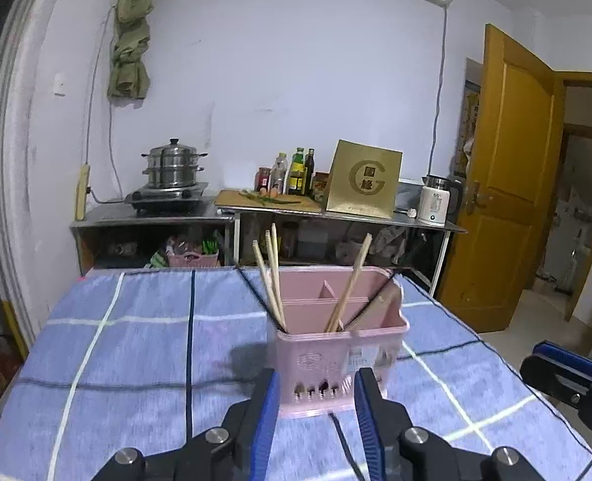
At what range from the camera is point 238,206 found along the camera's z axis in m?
1.220

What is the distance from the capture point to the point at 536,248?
168.5cm

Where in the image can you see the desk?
(133,347)

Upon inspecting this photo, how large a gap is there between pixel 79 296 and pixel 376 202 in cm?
117.0

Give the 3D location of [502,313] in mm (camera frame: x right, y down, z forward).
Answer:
(1485, 465, 1797)

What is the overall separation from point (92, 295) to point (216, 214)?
2.512 feet

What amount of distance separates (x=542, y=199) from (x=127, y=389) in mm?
2275

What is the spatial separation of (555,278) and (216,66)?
13.567 feet

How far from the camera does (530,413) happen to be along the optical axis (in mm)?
288

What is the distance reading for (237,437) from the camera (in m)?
0.071

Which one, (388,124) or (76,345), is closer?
(76,345)

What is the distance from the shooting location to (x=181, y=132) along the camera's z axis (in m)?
1.519

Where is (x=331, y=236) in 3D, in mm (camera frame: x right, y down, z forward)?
(198, -26, 1724)

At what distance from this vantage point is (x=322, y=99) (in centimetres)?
158.1

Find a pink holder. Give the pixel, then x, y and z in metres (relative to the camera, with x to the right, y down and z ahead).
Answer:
[338,347], at (0.042, 0.106, 0.290)

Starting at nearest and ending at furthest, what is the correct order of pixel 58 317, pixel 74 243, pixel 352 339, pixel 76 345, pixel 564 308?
pixel 352 339 < pixel 76 345 < pixel 58 317 < pixel 74 243 < pixel 564 308

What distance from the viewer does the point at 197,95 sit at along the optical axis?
1.474 metres

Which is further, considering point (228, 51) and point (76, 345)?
point (228, 51)

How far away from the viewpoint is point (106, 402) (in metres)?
0.276
